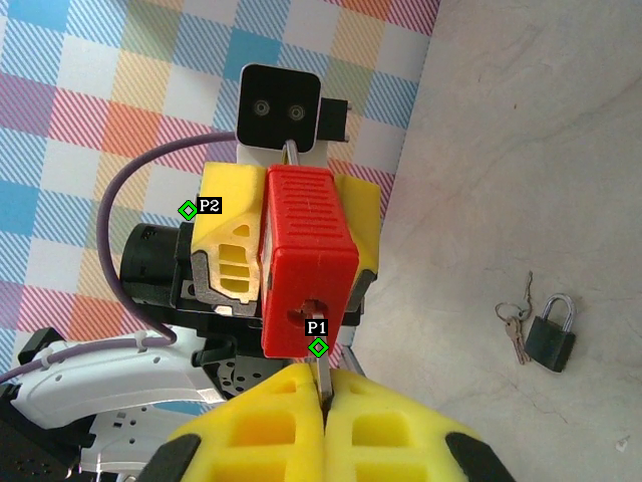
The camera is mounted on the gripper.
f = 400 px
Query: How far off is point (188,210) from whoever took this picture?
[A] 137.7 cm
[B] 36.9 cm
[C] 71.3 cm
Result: C
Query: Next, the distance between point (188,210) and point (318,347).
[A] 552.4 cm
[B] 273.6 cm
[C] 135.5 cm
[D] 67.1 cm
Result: D
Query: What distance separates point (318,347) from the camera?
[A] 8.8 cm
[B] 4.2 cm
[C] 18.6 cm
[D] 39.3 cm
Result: A
